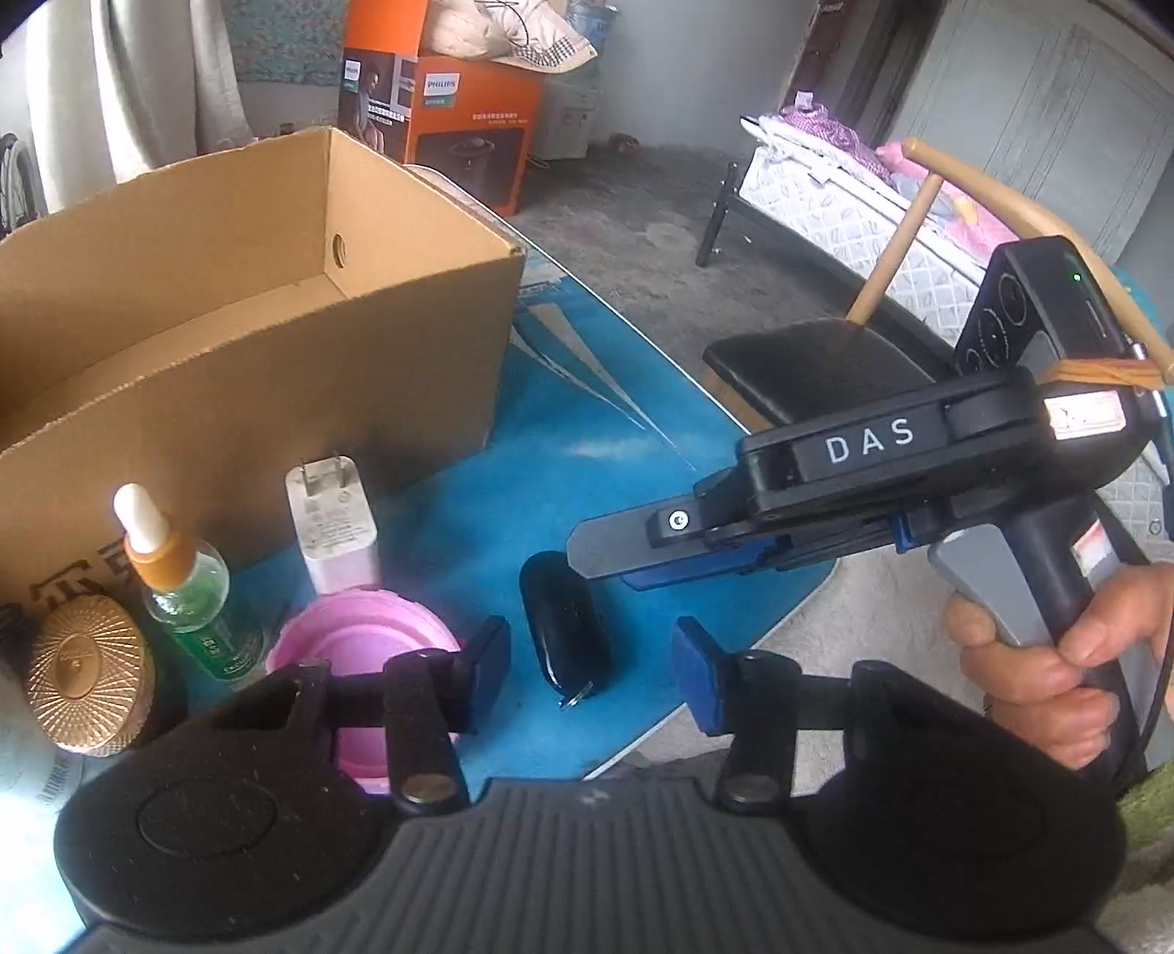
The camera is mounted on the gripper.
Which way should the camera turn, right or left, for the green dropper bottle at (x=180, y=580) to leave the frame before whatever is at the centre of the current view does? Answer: right
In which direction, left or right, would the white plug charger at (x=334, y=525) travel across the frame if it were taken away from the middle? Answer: left
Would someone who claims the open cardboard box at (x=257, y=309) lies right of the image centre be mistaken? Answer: yes
